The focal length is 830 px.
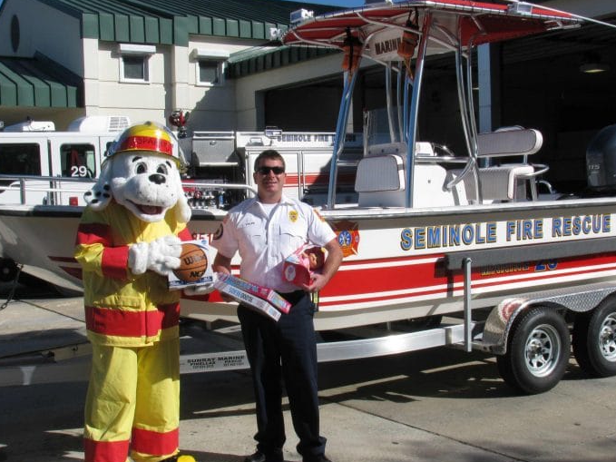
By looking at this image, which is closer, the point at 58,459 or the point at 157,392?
the point at 157,392

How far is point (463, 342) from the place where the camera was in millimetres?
6512

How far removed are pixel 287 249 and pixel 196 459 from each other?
148 cm

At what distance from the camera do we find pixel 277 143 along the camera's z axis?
14783 mm

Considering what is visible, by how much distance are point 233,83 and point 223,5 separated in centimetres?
323

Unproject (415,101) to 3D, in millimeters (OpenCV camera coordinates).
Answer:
(867, -1051, 6714)

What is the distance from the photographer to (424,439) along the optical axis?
550 centimetres

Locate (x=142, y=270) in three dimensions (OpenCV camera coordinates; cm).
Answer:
(-83, 20, 419)

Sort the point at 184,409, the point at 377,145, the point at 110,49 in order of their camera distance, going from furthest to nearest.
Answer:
1. the point at 110,49
2. the point at 377,145
3. the point at 184,409

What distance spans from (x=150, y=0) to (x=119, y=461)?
2069 cm

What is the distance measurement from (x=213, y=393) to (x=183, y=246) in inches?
108

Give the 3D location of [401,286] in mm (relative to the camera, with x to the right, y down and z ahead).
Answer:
(701, 415, 6211)

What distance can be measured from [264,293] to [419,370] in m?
3.31

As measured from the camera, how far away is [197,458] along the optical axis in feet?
16.9

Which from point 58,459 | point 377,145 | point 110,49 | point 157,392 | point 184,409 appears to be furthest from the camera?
point 110,49

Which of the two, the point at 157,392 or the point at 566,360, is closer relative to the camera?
the point at 157,392

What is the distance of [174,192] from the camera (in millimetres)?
4452

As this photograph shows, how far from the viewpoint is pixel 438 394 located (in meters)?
6.66

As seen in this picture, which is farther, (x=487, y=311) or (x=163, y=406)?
(x=487, y=311)

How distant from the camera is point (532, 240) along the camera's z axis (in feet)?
22.6

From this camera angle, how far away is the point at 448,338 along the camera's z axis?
21.1 feet

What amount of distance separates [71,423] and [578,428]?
11.8 ft

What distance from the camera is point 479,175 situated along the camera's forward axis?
7.66 meters
